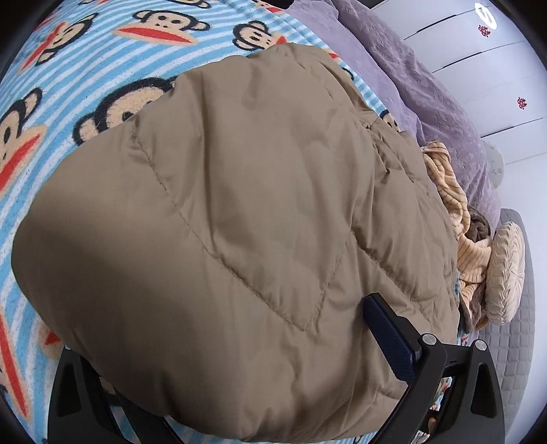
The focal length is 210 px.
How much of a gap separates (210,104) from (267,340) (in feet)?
0.343

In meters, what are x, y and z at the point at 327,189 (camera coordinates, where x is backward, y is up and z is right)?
(-0.098, 0.021, 0.025)

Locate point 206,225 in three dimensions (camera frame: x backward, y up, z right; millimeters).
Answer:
(-76, 3, -26)

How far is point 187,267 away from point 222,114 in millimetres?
66

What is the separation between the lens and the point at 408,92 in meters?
0.466

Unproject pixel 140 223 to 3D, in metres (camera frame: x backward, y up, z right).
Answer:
(-0.063, 0.003, -0.047)

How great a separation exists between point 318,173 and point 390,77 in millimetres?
701

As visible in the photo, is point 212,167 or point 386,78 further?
point 386,78

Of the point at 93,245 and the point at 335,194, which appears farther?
the point at 335,194

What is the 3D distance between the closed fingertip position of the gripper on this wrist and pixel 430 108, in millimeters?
738

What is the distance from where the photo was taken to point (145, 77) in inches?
3.51

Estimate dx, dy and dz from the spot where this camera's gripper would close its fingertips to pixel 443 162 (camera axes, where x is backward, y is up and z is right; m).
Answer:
(-0.286, 0.229, 0.462)

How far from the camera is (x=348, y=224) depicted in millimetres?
103

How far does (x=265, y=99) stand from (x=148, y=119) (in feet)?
0.188

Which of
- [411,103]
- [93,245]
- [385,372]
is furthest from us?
[411,103]

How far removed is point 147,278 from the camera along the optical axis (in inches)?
2.33

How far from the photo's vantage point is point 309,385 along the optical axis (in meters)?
0.080

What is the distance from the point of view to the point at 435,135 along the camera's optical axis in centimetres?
46.5

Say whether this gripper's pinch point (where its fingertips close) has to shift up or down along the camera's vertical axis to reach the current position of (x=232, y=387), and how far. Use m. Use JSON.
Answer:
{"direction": "down", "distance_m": 0.022}

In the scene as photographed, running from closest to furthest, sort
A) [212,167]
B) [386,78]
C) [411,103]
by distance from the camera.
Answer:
[212,167] < [386,78] < [411,103]

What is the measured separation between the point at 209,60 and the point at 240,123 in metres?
0.103

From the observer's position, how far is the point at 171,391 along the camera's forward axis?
0.164 ft

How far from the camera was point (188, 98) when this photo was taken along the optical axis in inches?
3.11

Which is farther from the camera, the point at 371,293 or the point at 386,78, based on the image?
the point at 386,78

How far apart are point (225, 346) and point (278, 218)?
0.173 ft

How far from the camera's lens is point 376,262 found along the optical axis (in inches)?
4.27

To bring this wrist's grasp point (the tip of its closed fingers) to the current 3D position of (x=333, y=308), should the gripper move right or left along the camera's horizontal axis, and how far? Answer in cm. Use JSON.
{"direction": "right", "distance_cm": 2.8}
